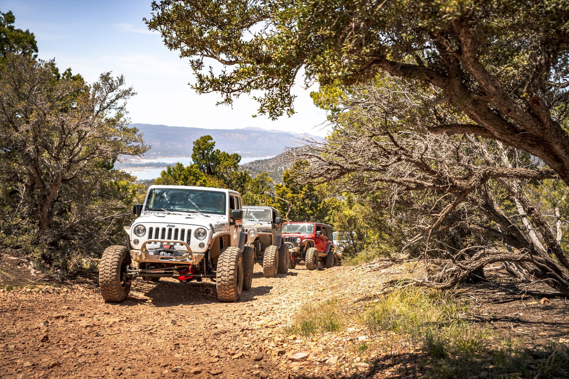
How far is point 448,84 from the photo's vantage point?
13.4 feet

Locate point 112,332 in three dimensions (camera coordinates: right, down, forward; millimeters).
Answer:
(-2240, 1872, 5469)

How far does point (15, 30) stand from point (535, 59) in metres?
16.9

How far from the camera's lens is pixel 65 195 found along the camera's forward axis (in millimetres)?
9516

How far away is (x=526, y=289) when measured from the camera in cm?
604

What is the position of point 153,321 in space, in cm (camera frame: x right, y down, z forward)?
(-191, 193, 613)

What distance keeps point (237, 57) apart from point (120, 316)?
4.18 metres

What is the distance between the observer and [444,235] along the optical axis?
847cm

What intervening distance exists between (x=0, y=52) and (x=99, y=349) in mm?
13675

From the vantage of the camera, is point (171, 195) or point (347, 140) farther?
point (171, 195)

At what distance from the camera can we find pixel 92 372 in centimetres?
411

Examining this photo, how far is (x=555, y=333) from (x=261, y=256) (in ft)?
29.2

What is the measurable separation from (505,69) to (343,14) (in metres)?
1.65

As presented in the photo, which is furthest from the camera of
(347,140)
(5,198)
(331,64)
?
(5,198)

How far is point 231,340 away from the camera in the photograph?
212 inches

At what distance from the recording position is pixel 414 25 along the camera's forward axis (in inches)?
152

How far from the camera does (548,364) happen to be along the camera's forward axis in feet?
11.6

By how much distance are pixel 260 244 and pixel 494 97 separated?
32.0 feet

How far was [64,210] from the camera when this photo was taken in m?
9.94

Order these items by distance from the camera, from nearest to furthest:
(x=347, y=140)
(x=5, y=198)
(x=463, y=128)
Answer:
(x=463, y=128) < (x=347, y=140) < (x=5, y=198)

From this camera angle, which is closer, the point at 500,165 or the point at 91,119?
the point at 500,165

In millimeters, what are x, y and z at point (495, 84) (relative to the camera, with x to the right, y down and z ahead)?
(1841, -915, 3658)

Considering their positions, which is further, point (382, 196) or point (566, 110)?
point (382, 196)
